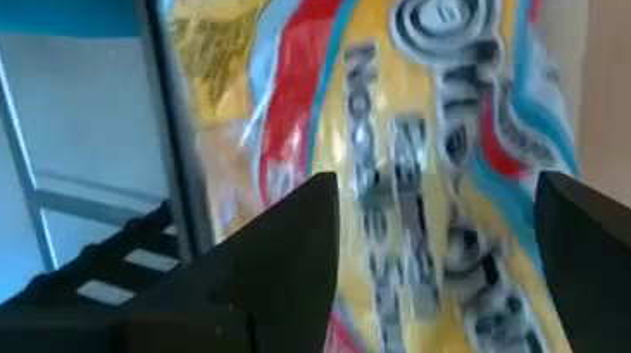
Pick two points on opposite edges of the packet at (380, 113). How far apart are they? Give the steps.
True size ≈ 9.3 cm
Endpoints: (192, 119), (564, 109)
Size in the image = √((564 − 192)² + (119 − 109)²) = 372 px
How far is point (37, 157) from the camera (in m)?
1.567
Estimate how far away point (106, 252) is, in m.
0.435
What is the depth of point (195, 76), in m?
0.145
